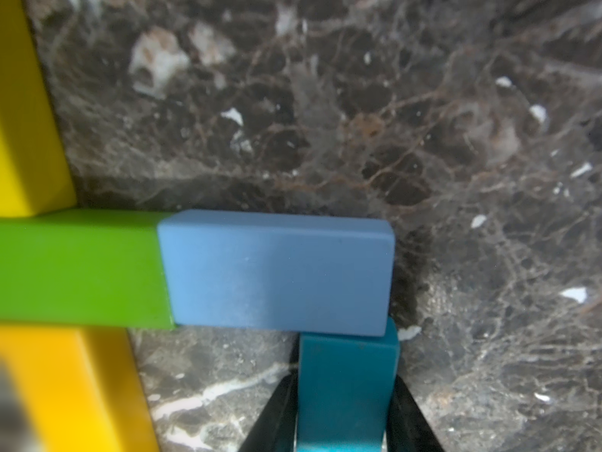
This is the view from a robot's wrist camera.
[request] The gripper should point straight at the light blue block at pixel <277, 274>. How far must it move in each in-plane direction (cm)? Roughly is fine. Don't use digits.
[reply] left by two centimetres; up by five centimetres
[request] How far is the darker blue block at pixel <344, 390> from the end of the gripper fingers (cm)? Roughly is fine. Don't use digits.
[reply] two centimetres
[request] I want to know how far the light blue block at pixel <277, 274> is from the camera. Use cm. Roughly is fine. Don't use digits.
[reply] seven centimetres
